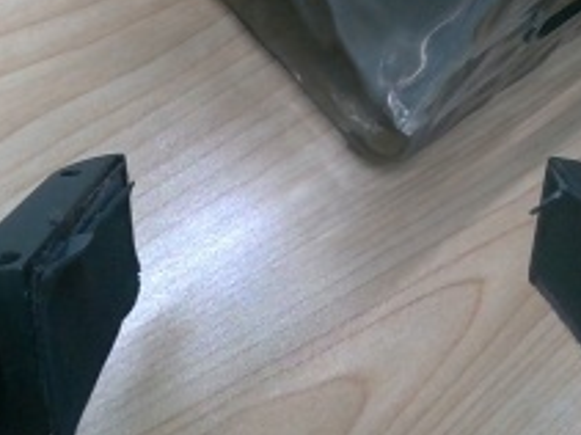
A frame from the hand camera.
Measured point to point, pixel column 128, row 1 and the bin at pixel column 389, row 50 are 0.08 m apart.
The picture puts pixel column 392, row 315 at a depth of 0.14 m.
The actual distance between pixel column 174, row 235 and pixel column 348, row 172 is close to 0.05 m.
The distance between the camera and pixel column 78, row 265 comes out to 0.08 m.
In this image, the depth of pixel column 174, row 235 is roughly 0.14 m.
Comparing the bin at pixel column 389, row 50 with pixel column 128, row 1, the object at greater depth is pixel column 128, row 1.
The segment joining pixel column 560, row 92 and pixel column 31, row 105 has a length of 0.15 m.
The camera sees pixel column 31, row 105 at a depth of 0.15 m.
